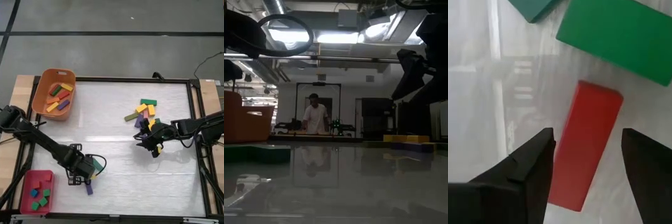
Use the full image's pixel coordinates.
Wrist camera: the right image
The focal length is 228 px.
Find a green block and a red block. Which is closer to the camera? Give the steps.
Green block: pixel (628, 29), depth ~ 10.5 cm
Red block: pixel (585, 143), depth ~ 12.7 cm
Depths: 10.5 < 12.7
Closer to the camera: green block
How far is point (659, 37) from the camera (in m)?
0.105
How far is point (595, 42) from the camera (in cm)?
10.9
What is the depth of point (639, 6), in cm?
10.2
